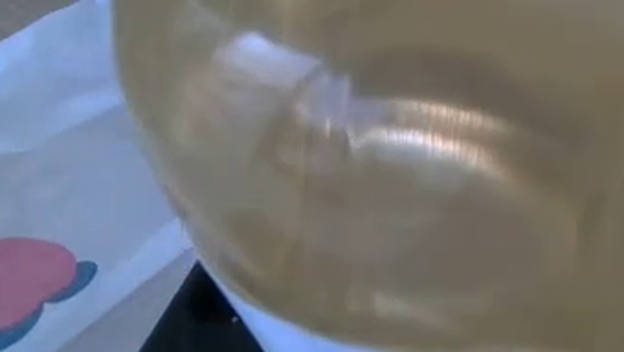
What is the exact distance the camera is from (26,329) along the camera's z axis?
158 mm

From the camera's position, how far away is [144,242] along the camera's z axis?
0.169m

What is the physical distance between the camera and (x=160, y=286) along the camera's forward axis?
0.161 meters

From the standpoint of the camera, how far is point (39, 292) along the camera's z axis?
6.39 inches

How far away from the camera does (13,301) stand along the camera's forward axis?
0.161 m

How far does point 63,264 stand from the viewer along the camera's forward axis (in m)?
0.167

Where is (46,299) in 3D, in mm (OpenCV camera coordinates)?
(-64, 30, 161)

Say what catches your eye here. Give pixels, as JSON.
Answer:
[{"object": "bottle", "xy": [566, 112]}]

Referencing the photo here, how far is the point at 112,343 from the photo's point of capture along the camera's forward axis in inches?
6.04

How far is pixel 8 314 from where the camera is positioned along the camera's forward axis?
0.160 m
